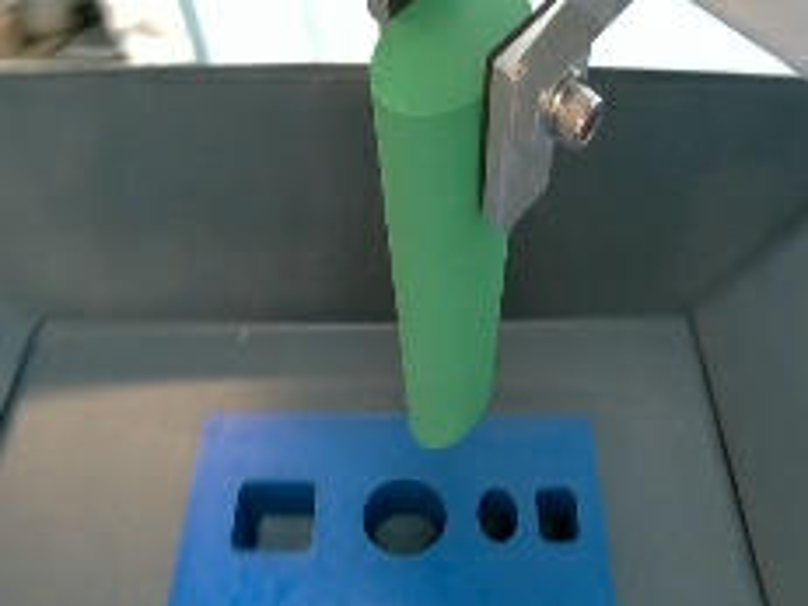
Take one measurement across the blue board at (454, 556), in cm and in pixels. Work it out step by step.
Physical span ≈ 22.7 cm
Endpoints: (180, 556), (606, 556)
Span in pixels = 606 - 180 = 426 px
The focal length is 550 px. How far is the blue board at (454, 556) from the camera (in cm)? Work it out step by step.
Depth = focal length · physical span / span in pixels = 550 · 22.7 / 426 = 29.3 cm
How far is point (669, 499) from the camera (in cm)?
35.6
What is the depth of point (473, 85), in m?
0.12
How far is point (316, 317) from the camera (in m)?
0.40
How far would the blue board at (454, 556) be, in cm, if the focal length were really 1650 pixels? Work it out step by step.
Depth = focal length · physical span / span in pixels = 1650 · 22.7 / 426 = 87.9 cm
